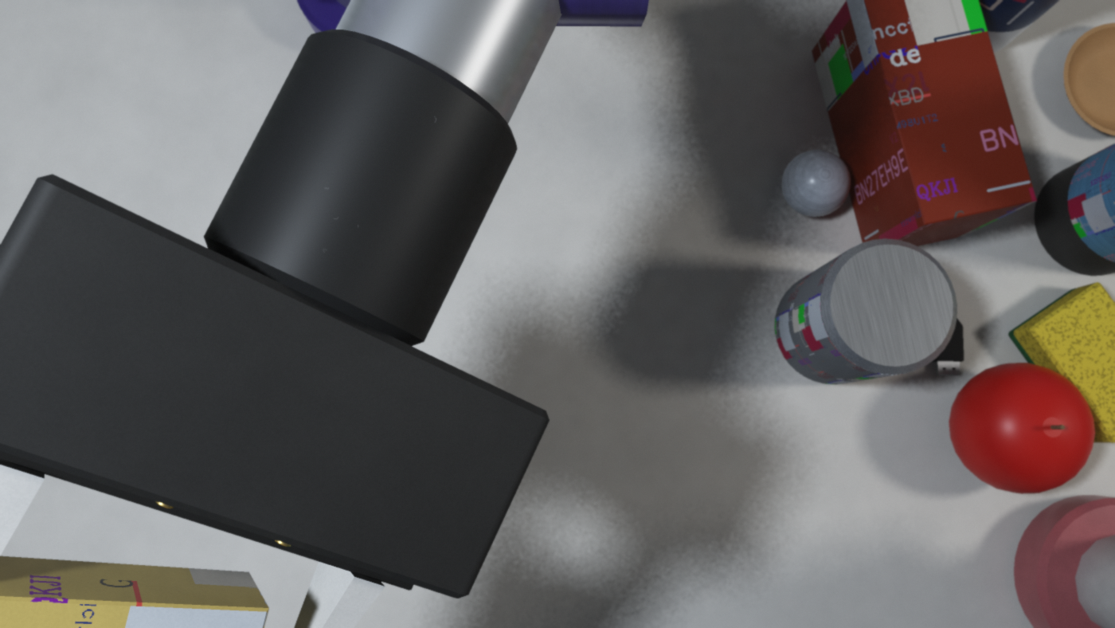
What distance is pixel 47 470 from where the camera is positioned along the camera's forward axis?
0.231 m

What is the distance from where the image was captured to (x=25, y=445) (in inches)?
8.37

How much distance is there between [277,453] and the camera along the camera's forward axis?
0.796ft

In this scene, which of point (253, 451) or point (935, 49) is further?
point (935, 49)

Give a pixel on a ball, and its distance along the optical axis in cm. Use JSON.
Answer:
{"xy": [815, 182], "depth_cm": 56.5}

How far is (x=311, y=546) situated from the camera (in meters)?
0.251

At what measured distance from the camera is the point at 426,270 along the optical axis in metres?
0.255

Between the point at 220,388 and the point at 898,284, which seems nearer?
the point at 220,388

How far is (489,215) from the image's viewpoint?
60.3 centimetres

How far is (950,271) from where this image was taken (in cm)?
60.1

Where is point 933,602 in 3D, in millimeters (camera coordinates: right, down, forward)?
(238, 182, 573)

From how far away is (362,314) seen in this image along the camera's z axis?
245mm

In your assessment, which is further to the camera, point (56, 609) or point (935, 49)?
point (935, 49)

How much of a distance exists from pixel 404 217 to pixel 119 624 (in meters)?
0.132

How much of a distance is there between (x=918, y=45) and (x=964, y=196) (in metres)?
0.091

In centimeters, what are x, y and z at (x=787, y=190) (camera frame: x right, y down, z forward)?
(14.7, -7.9, 58.0)

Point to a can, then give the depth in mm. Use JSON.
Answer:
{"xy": [867, 314], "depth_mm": 485}

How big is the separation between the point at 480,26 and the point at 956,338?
1.448 ft

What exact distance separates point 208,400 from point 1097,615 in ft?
1.716
